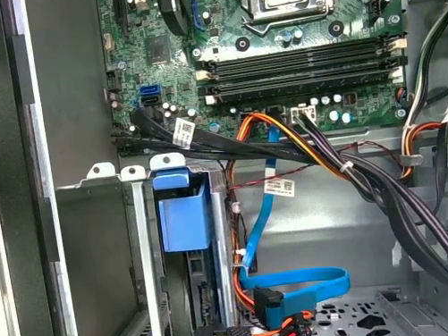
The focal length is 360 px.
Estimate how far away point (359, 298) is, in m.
0.316
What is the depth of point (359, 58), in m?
0.276
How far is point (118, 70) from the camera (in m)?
0.311
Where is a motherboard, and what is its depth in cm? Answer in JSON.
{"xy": [205, 56], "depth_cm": 30.0}
